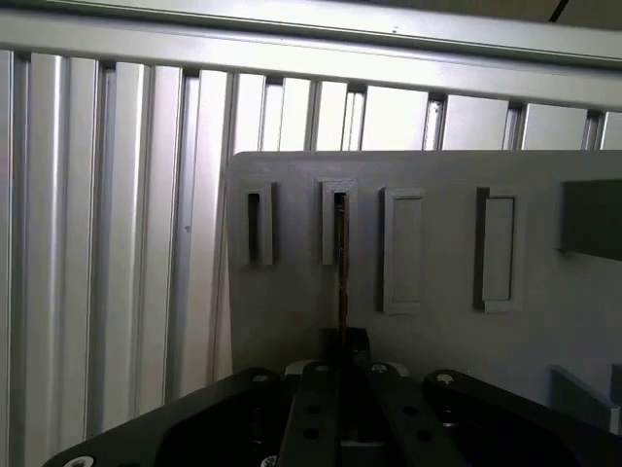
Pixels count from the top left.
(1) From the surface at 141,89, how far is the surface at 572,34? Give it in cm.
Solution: approx. 20.8cm
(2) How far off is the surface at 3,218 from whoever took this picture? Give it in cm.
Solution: approx. 18.7cm
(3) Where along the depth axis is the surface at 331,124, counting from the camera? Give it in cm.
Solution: approx. 18.4cm
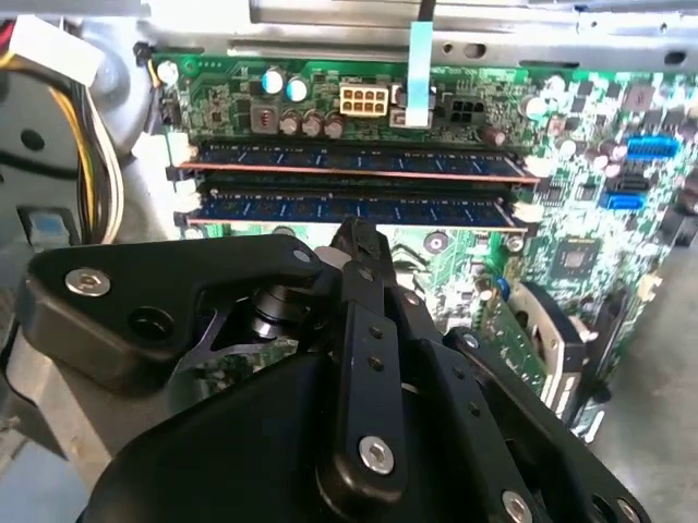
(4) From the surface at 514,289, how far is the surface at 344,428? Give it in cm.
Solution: approx. 15.8cm
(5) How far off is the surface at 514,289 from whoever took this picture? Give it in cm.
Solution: approx. 20.1cm
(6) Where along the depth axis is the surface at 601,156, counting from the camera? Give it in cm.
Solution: approx. 18.1cm
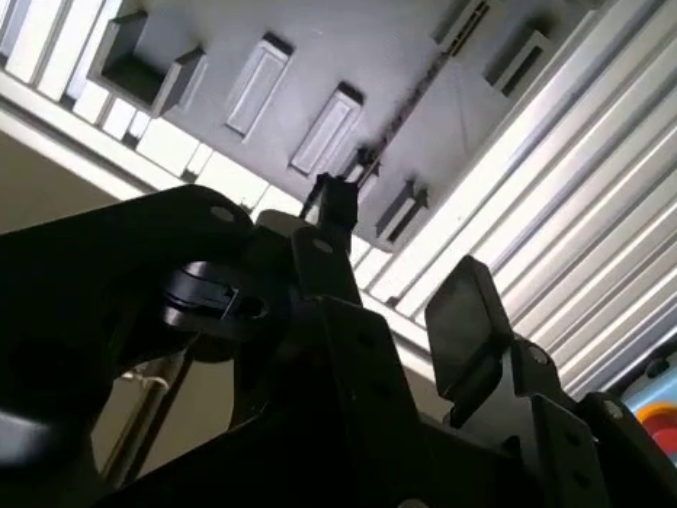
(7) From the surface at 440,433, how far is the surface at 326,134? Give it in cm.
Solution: approx. 26.6cm
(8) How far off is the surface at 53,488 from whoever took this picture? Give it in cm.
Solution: approx. 6.3cm
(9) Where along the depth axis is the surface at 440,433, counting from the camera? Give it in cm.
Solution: approx. 8.6cm
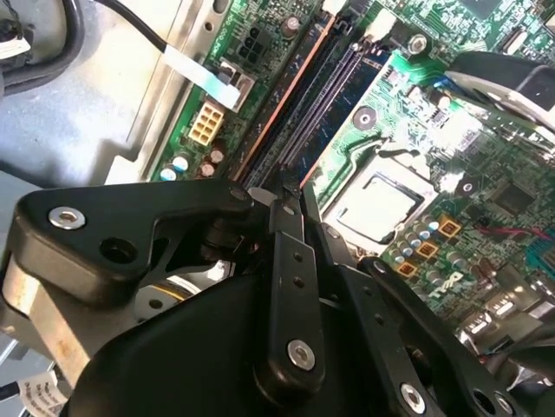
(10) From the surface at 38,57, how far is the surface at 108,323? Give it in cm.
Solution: approx. 16.4cm
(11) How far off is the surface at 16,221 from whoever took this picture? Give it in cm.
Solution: approx. 6.5cm
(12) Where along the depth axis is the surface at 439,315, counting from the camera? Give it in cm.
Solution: approx. 25.0cm
